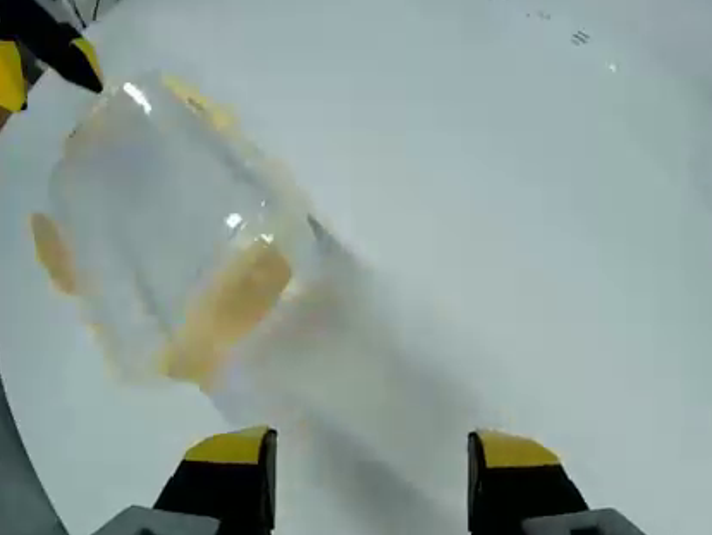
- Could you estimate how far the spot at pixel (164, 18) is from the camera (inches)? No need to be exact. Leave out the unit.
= 14
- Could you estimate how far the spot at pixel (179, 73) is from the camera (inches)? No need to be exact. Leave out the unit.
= 11
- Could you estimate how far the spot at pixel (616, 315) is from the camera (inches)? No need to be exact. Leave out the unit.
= 7
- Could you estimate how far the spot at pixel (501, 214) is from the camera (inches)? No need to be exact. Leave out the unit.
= 8
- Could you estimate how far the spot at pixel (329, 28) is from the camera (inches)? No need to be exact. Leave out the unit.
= 11
